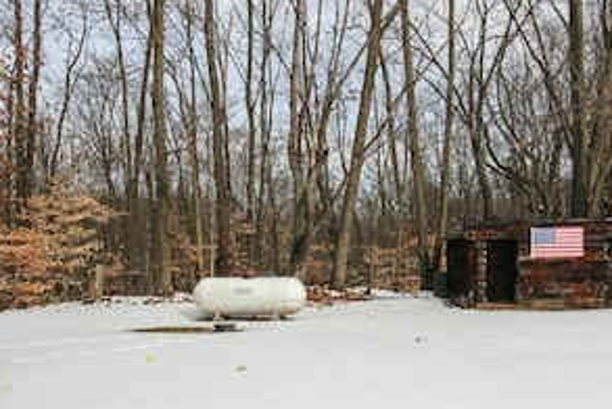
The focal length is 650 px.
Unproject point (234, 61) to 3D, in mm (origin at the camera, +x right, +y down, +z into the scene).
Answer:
(-2295, -4597, 21564)

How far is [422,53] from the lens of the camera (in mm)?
17217

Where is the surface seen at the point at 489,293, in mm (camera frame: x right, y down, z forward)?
(3233, 1577, 11178)

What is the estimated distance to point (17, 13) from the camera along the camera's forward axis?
666 inches

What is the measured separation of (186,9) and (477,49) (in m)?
8.33

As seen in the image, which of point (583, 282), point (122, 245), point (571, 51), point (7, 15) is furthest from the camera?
point (122, 245)

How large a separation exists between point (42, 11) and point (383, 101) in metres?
9.81

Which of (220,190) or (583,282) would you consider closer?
(583,282)

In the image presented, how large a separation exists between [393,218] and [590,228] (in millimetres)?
16911

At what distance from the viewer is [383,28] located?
14489 millimetres

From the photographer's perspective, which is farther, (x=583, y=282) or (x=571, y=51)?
(x=571, y=51)

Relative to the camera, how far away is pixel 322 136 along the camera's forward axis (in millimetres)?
14779

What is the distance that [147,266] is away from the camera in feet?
73.9

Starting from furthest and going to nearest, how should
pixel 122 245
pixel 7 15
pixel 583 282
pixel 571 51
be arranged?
pixel 122 245 → pixel 7 15 → pixel 571 51 → pixel 583 282

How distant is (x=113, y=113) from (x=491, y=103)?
1328cm

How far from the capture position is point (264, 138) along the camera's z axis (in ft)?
68.0

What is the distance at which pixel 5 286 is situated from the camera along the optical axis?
15183 millimetres

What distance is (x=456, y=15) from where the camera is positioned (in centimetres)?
1846

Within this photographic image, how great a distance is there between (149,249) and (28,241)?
8260 mm

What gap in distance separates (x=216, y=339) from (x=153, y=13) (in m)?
8.97

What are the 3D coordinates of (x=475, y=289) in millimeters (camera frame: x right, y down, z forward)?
(2837, 1434, 10663)

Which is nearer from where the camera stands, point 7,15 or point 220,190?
point 220,190

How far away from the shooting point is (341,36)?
19.0 metres
